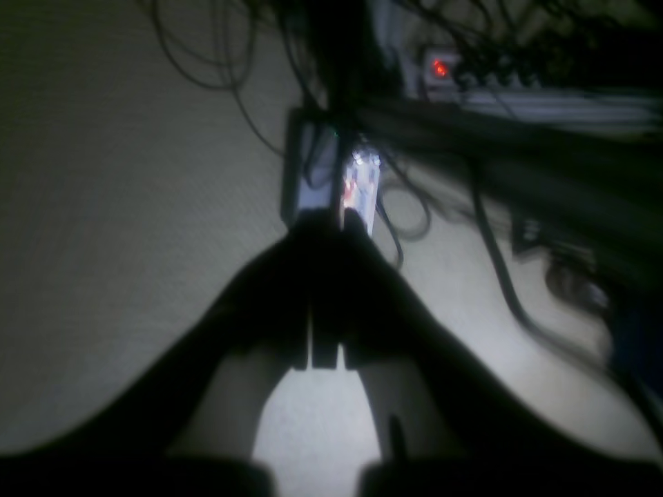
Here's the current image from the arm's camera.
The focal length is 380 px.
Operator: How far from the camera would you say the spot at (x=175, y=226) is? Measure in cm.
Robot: 68.6 centimeters
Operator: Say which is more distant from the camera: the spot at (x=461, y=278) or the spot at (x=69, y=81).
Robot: the spot at (x=461, y=278)
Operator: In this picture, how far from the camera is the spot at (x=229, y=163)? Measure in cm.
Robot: 65.8 centimeters
